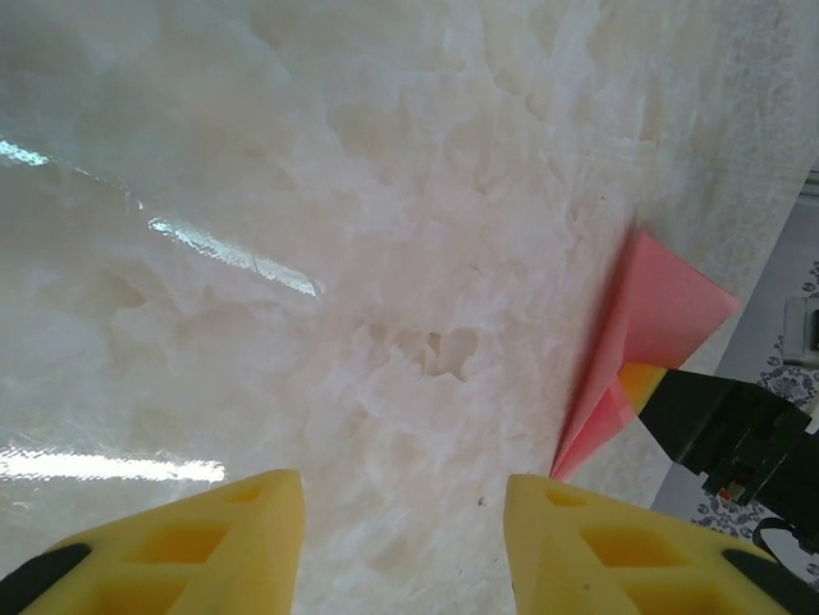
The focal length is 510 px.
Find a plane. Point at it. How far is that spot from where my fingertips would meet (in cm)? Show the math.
Where the fingertips would meet: pixel (405, 495), depth ≈ 9.4 cm
Plane: pixel (659, 314), depth ≈ 35.5 cm
Forward = object depth - fingertip depth = 35.5 - 9.4 = 26.1 cm
Right of the fingertips ≈ 18.2 cm
Down from the fingertips ≈ -3.2 cm
Straight-line distance = √(forward² + right² + down²) = √(26.1² + 18.2² + (-3.2)²) = 32.0 cm
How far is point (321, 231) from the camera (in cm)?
16.8
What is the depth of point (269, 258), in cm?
15.8
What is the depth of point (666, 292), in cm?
35.5
